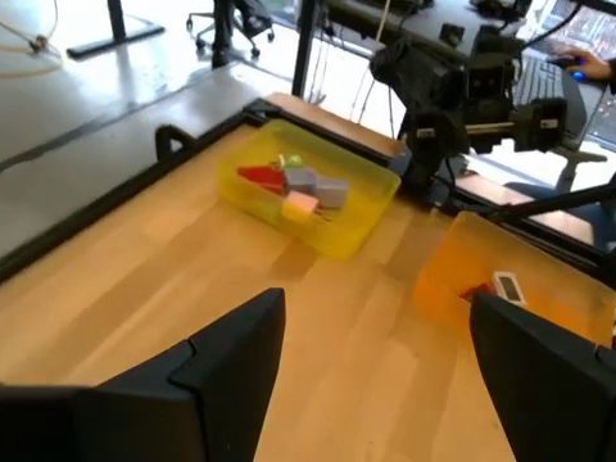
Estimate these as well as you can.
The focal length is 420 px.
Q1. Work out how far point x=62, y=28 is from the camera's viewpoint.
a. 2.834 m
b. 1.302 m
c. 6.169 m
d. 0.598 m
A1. a.

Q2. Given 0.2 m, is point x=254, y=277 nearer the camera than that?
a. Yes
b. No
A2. b.

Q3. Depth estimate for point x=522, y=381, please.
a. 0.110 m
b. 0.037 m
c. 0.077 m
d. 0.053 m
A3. c.

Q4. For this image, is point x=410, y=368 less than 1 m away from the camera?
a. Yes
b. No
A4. a.

